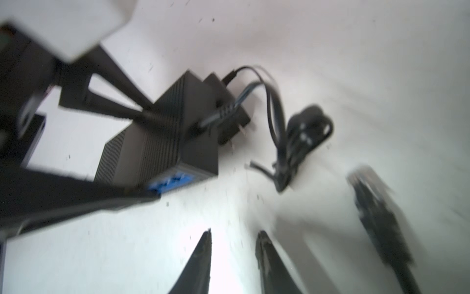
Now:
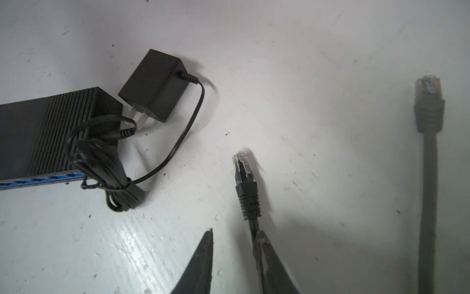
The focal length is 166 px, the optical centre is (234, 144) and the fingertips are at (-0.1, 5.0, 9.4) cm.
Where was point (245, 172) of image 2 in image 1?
[374, 197]
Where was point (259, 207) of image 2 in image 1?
[409, 251]
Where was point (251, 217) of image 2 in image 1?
[396, 263]
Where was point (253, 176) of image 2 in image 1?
[386, 204]
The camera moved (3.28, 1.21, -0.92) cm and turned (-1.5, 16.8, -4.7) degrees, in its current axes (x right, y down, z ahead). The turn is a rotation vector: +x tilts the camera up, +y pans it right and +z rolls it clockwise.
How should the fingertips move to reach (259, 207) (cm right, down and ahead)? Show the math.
In image 1: (409, 251)
Lens distortion: small
With the camera's turn undone = (409, 251) rotated by (1.5, -16.8, 4.7) degrees = (321, 234)
Disparity in x = 321 - 259 = 62 px
Pixels from centre = 321 - 234 = 87 px
Depth = (focal length * move right - pixels from centre * move ahead) / disparity = (166 * 3.28 - 87 * (-0.92)) / 62 = (544.48 - (-80.04)) / 62 = 624.52 / 62 = 10.1 cm
Right of the camera: about 1.5 cm
Down from the camera: about 3.6 cm
From the fingertips = (right, down, depth) - fingertips = (1.5, 3.6, 10.1) - (-0.1, 5.0, 9.4) = (1.6, -1.4, 0.7) cm
If I closed now, would that point be between the fingertips? maybe
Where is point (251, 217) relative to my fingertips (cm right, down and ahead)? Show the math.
In image 1: (396, 263)
Lens distortion: small
With the camera's turn undone = (396, 263) rotated by (1.5, -16.8, 4.7) degrees = (311, 244)
Disparity in x = 311 - 251 = 60 px
Pixels from centre = 311 - 234 = 77 px
Depth = (focal length * move right - pixels from centre * move ahead) / disparity = (166 * 3.28 - 77 * (-0.92)) / 60 = (544.48 - (-70.84)) / 60 = 615.32 / 60 = 10.3 cm
Right of the camera: about 1.0 cm
Down from the camera: about 4.2 cm
From the fingertips = (right, down, depth) - fingertips = (1.0, 4.2, 10.3) - (-0.1, 5.0, 9.4) = (1.1, -0.8, 0.9) cm
If I closed now, would that point be between the fingertips? maybe
